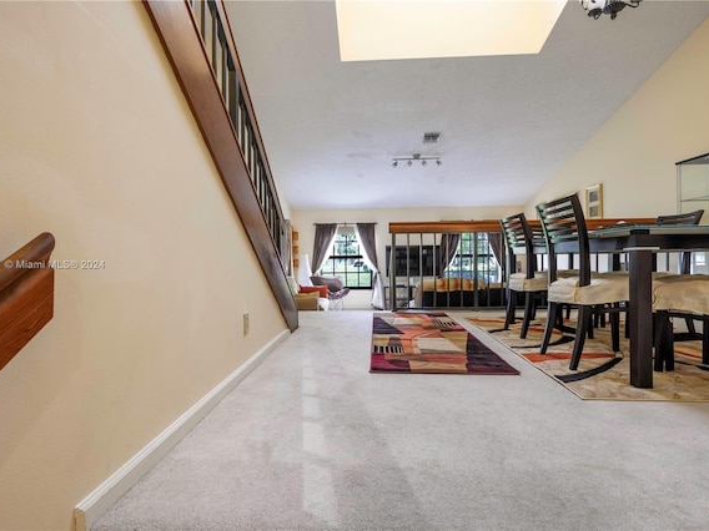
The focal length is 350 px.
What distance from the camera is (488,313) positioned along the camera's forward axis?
397cm

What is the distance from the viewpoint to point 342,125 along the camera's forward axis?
4880 mm

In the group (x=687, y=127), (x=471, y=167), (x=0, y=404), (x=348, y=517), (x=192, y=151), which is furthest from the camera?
(x=471, y=167)

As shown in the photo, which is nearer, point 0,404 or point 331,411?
point 0,404

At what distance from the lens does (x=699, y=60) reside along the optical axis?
11.8ft

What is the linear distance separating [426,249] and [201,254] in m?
7.29

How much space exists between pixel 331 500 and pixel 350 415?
482 millimetres

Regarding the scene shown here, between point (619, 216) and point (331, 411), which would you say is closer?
point (331, 411)

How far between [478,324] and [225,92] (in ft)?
8.90

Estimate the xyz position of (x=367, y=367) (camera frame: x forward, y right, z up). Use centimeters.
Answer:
(198, 7, -57)

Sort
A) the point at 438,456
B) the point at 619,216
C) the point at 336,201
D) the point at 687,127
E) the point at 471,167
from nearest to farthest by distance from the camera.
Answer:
the point at 438,456 < the point at 687,127 < the point at 619,216 < the point at 471,167 < the point at 336,201

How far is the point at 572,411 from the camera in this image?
1398mm

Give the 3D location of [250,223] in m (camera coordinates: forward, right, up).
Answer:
(1.88, -0.56, 0.22)

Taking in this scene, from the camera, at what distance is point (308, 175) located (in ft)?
21.1

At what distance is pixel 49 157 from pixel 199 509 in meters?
0.84

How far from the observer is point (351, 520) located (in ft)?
2.63

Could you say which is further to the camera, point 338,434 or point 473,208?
point 473,208

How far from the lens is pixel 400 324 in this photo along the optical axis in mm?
3268

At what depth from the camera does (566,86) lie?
14.1ft

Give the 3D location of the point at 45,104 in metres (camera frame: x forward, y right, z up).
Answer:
(0.68, -0.61, 0.32)

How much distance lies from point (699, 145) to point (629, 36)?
1.29 meters

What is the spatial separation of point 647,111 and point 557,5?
186cm

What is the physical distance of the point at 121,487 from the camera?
33.6 inches
